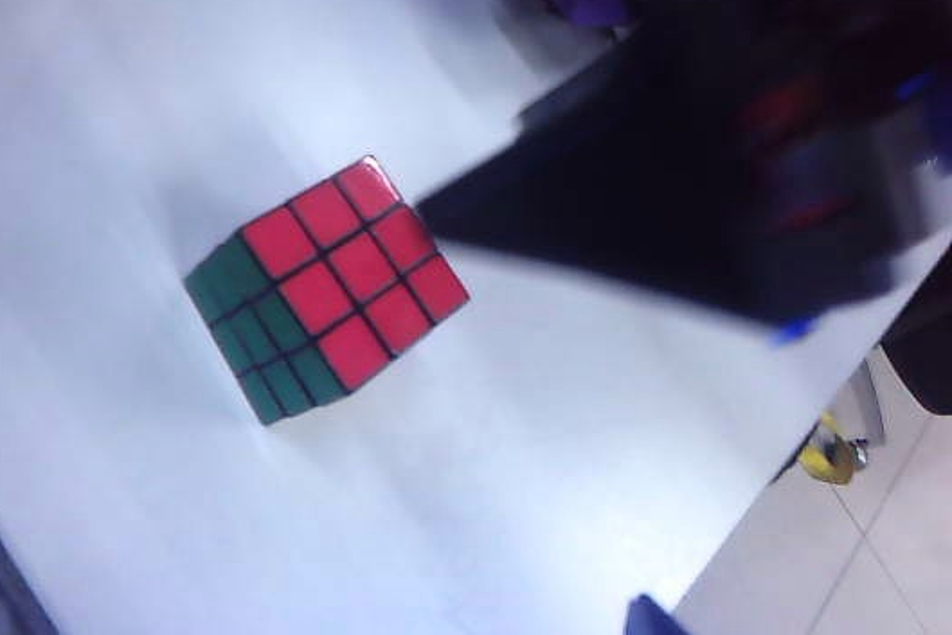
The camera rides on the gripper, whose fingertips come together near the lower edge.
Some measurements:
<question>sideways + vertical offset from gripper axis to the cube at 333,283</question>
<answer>0.9 centimetres to the left; 3.7 centimetres down</answer>
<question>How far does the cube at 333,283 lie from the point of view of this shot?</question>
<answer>approx. 23.6 centimetres</answer>
